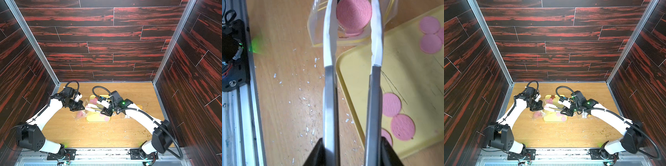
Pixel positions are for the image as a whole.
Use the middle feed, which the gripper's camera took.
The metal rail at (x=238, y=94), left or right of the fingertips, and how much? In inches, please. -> Left by 10.9 inches.
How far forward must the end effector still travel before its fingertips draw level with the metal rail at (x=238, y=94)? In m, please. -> 0.204 meters.
